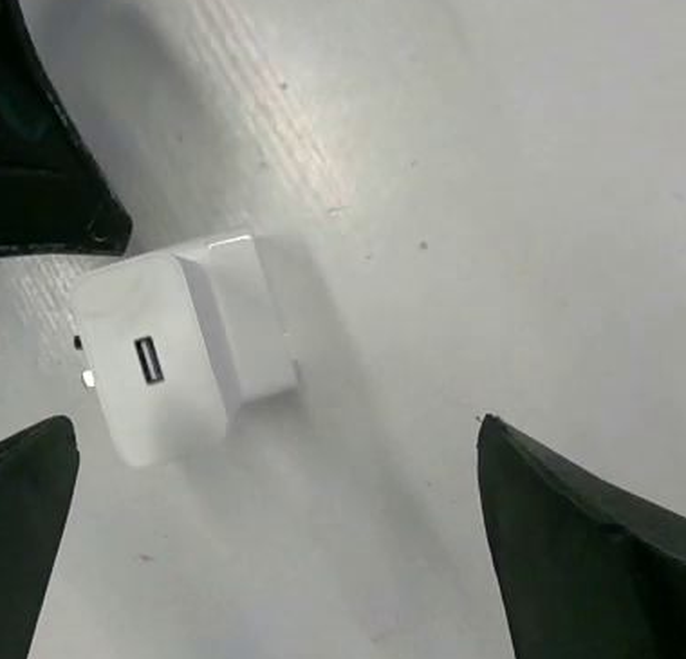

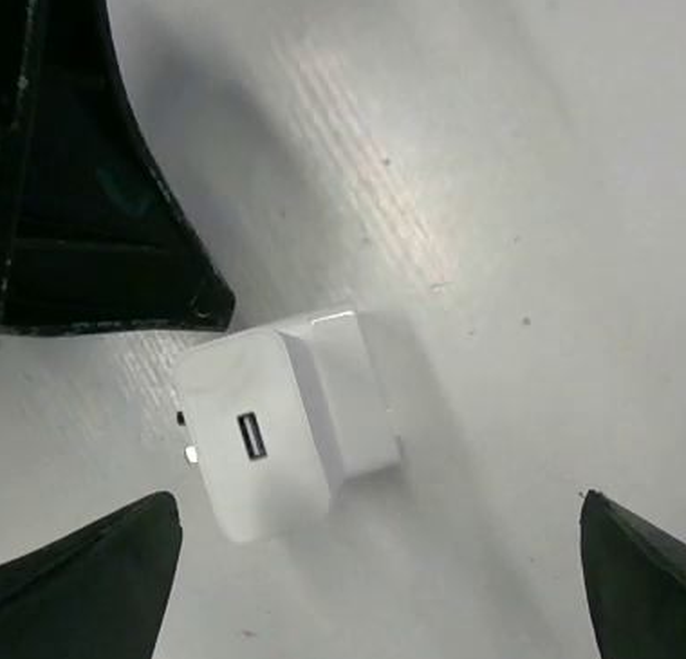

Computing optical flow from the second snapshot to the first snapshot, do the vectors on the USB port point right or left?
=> left
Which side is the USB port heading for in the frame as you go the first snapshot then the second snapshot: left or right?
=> right
